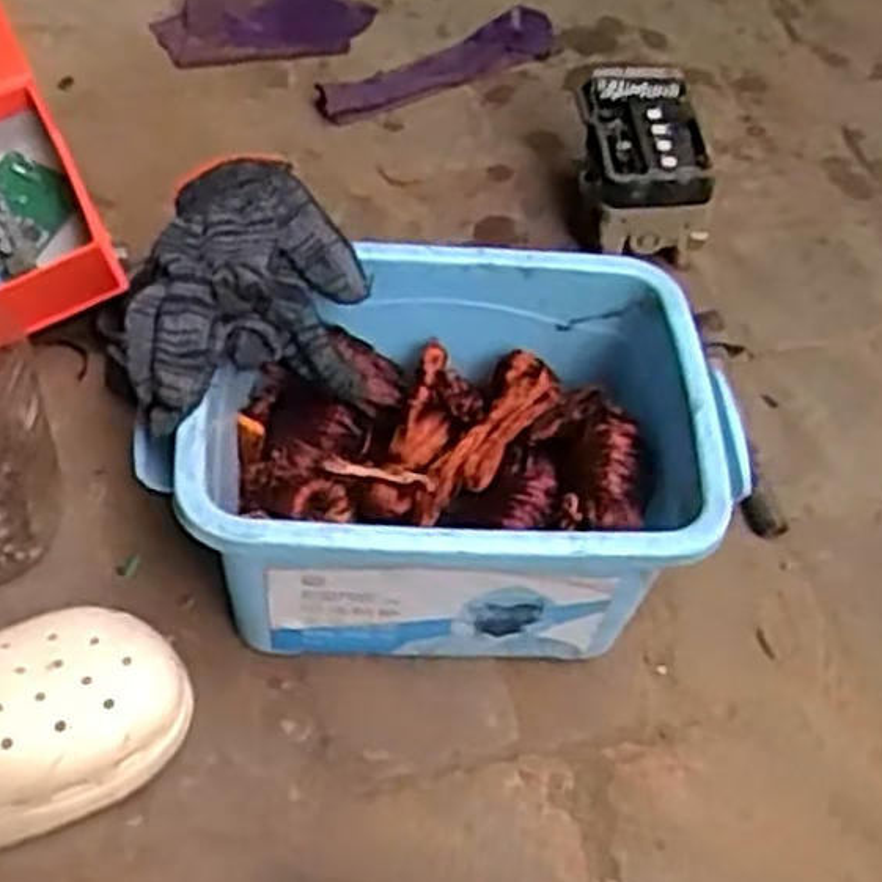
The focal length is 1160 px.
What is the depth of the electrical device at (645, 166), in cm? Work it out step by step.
Edge pixels: (645, 66), (645, 257)
Actual span ≈ 14.3 cm
Span in pixels = 257 - 66 = 191 px
Distance from the camera = focal length × actual span / span in pixels = 1160 × 14.3 / 191 = 86.8 cm
